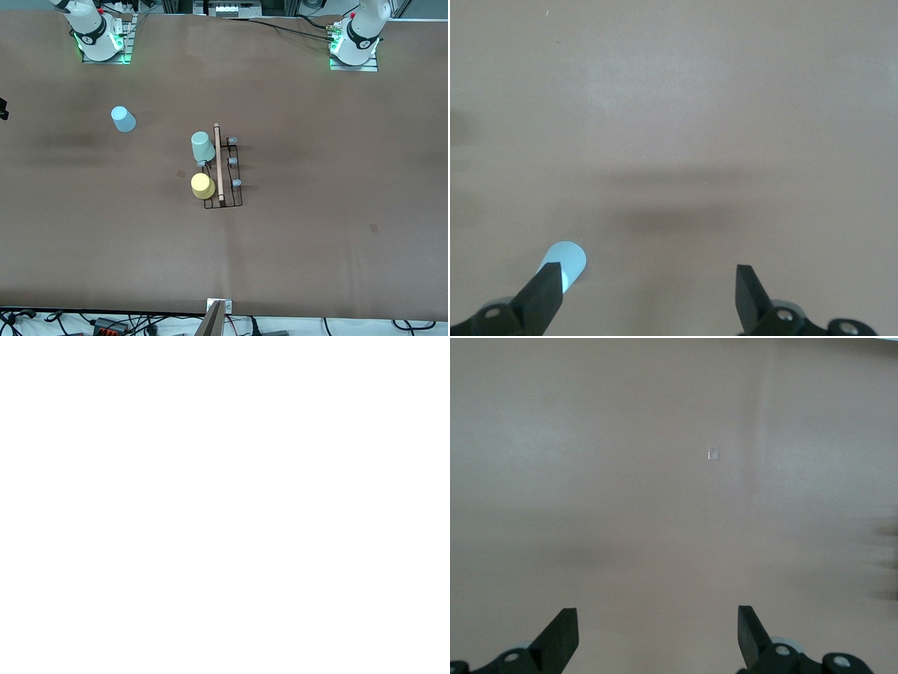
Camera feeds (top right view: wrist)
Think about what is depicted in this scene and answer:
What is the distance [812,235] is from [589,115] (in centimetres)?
48.6

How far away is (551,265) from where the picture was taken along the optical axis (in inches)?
5.63

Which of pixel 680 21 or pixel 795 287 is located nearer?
pixel 680 21

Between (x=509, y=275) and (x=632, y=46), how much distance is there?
19.29 inches

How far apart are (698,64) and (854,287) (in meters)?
0.548

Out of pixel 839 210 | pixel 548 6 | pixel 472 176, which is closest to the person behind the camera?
pixel 548 6

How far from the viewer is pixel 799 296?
60.8cm

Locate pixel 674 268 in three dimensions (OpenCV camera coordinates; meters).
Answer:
(0.001, 0.197, 0.583)

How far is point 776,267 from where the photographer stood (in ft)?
1.949

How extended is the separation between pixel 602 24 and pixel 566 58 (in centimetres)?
8.5

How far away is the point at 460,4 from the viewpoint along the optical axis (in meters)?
0.481

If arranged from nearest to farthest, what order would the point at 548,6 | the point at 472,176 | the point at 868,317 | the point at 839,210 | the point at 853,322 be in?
the point at 853,322 → the point at 548,6 → the point at 472,176 → the point at 839,210 → the point at 868,317

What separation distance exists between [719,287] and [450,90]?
61.5cm

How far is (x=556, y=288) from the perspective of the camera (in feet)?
0.477

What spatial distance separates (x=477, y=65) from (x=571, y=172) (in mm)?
242

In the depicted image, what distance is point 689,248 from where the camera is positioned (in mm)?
577

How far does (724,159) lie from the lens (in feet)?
1.807

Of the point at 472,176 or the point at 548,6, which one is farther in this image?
the point at 472,176

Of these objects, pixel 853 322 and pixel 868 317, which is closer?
pixel 853 322

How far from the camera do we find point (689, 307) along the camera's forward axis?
599 mm

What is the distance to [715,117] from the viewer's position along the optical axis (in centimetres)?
53.6

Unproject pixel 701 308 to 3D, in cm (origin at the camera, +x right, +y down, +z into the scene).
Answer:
(5.6, 28.5, 60.1)

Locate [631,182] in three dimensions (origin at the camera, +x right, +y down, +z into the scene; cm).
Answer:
(-7.9, 2.7, 54.9)
